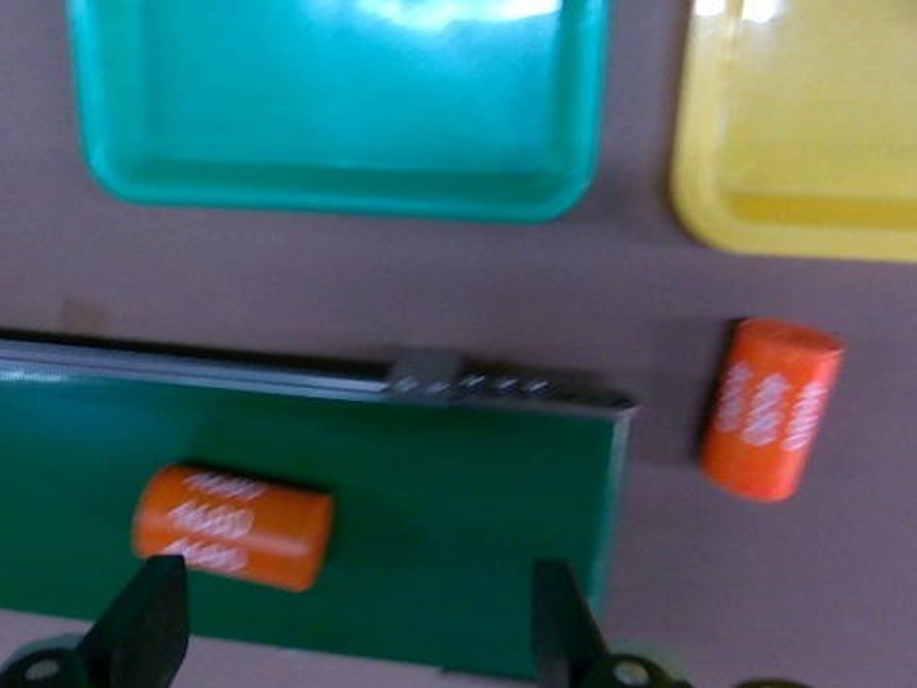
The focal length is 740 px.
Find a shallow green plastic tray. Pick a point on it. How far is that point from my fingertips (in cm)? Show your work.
Where the fingertips would meet: at (364, 590), depth ≈ 16.4 cm
Shallow green plastic tray: at (325, 35), depth ≈ 35.9 cm
Ahead = object depth - fingertip depth = 35.9 - 16.4 = 19.5 cm
Right of the fingertips ≈ -3.2 cm
Down from the fingertips ≈ -20.0 cm
Total distance = √(ahead² + right² + down²) = √(19.5² + (-3.2)² + (-20.0)²) = 28.1 cm
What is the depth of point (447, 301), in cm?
39.3
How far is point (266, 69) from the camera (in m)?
0.368
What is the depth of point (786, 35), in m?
0.330
